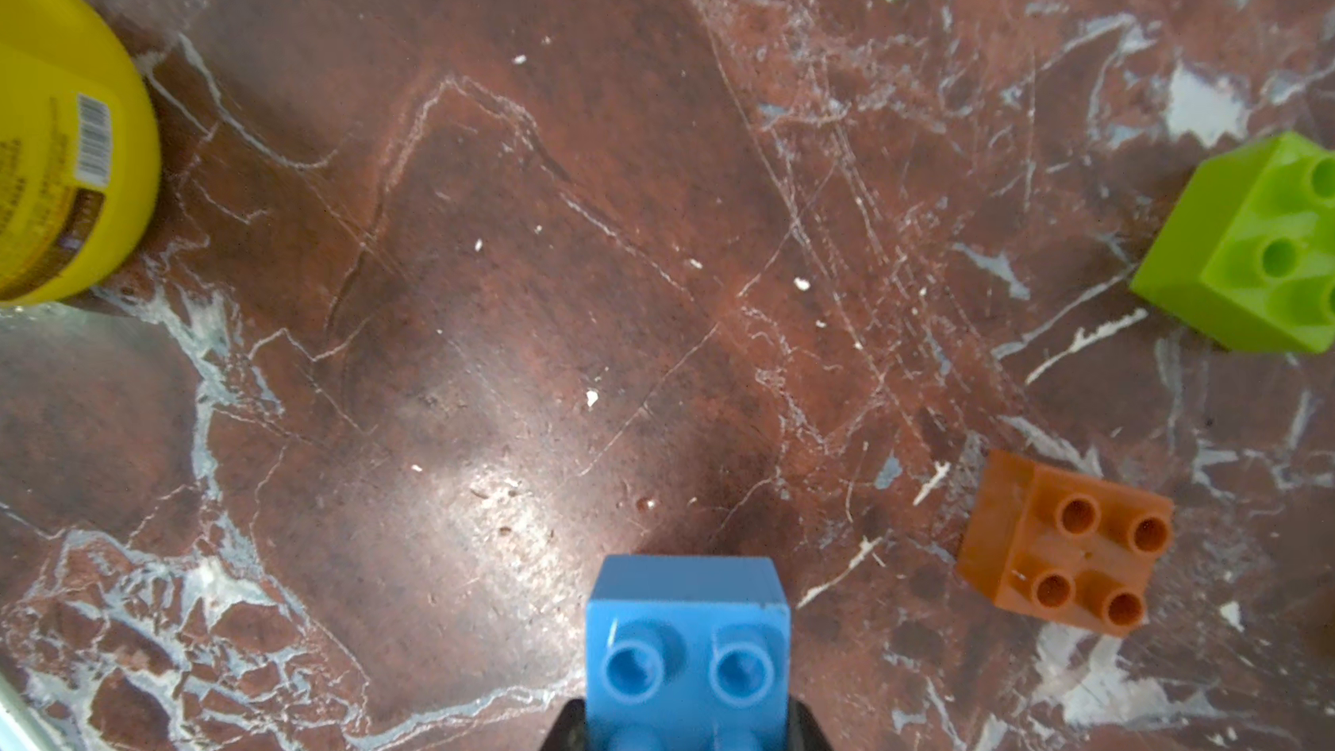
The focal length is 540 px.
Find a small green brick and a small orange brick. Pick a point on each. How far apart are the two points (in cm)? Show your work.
Small green brick: at (1276, 248), depth ≈ 10.9 cm
Small orange brick: at (1066, 543), depth ≈ 11.9 cm
Offset in the image plane ≈ 6.9 cm
Depth offset = 11.9 - 10.9 = 1.0 cm
Straight-line distance = √(offset in the image plane² + depth offset²) = √(6.9² + 1.0²) = 7.0 cm
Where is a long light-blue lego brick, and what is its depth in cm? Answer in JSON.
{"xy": [687, 704], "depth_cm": 8.2}
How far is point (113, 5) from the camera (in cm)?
12.7
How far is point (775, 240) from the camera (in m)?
0.131
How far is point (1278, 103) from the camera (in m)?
0.125
